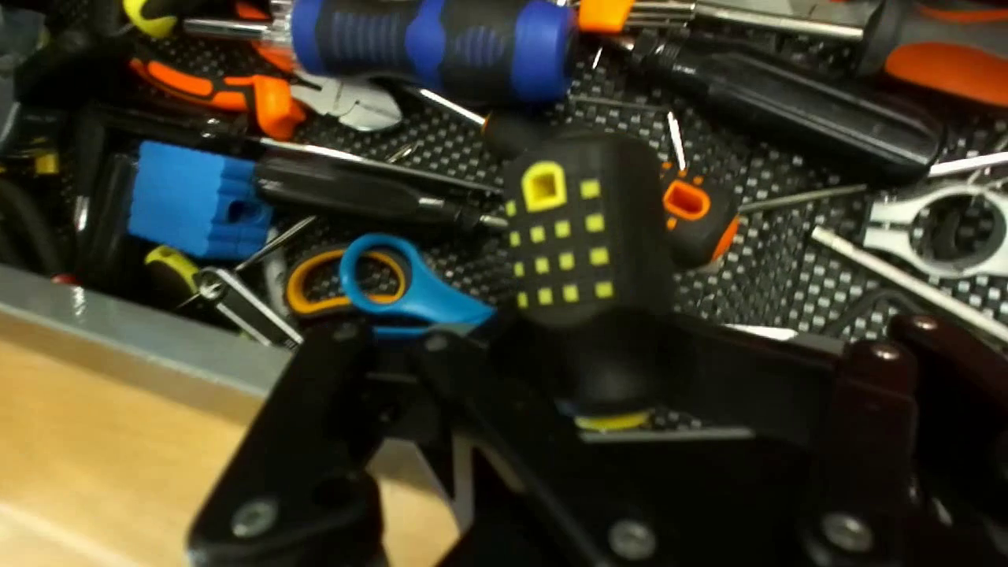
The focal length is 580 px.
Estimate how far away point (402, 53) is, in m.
0.229
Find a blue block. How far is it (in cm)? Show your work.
Location: (197, 201)
Edge pixels: (131, 191), (271, 218)
Span in pixels = √((271 − 131)² + (218 − 191)²) = 143 px
Physical span ≈ 7.1 cm
Depth = focal length × physical span ÷ span in pixels = 580 × 7.1 ÷ 143 = 28.8 cm
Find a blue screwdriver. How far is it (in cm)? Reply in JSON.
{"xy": [432, 44], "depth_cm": 22.2}
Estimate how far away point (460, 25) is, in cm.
21.7
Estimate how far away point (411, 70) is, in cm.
23.3
